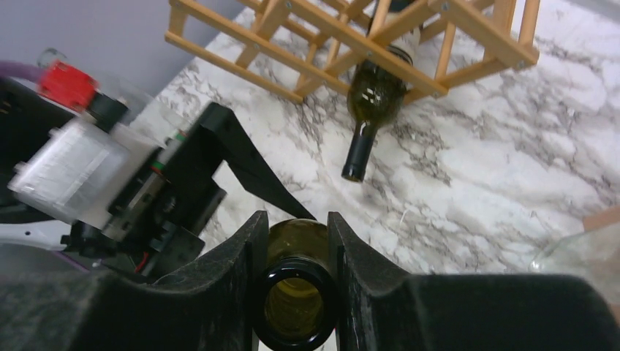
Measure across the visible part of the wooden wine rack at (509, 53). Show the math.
Real size ≈ 44.9 cm
Edge pixels: (188, 51), (537, 51)
Apparent size = 537 - 188 = 349 px
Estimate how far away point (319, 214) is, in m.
0.49
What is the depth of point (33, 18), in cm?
49.7
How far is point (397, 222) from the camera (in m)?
0.45
